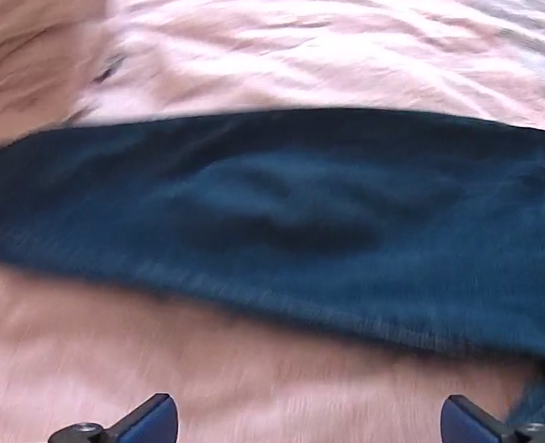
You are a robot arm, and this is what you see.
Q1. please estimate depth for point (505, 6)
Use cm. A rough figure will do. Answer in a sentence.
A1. Along the camera's viewing axis, point (505, 6) is 56 cm out.

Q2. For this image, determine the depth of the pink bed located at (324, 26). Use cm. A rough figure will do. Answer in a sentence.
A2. The estimated depth of the pink bed located at (324, 26) from the camera is 55 cm.

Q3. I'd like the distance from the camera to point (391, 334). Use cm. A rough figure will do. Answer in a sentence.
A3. The camera is separated from point (391, 334) by 31 cm.

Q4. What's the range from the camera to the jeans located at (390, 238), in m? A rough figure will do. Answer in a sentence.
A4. The jeans located at (390, 238) appears at a camera distance of 0.36 m.

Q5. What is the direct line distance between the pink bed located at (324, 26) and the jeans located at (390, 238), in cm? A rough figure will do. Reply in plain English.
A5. Straight-line distance, the pink bed located at (324, 26) to the jeans located at (390, 238): 31 cm.

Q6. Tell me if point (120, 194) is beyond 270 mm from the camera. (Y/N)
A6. Y.

